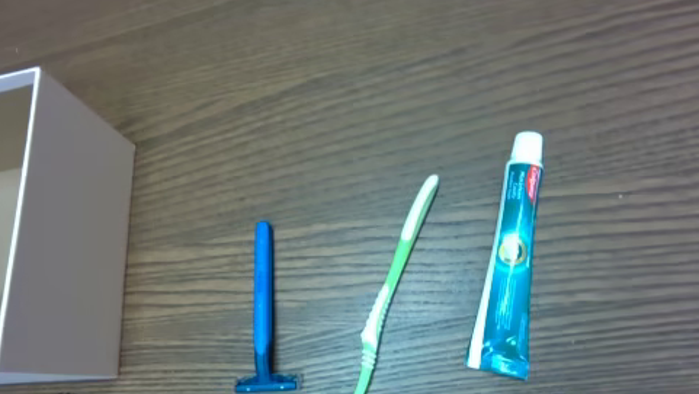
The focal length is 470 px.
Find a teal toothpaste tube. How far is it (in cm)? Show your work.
Position in the image: (499, 351)
Opposite edges: (497, 372), (513, 143)
Size in pixels = √((513 - 497)² + (372 - 143)²) = 230 px
True size ≈ 14.0 cm
Depth = focal length · true size / size in pixels = 470 · 14.0 / 230 = 28.6 cm
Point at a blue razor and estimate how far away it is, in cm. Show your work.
Position in the image: (269, 381)
Opposite edges: (267, 221), (267, 391)
Size in pixels = 391 - 221 = 170 px
True size ≈ 11.2 cm
Depth = focal length · true size / size in pixels = 470 · 11.2 / 170 = 31.0 cm
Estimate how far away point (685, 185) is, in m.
0.274
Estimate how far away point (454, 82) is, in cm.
33.2
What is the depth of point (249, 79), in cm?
37.8
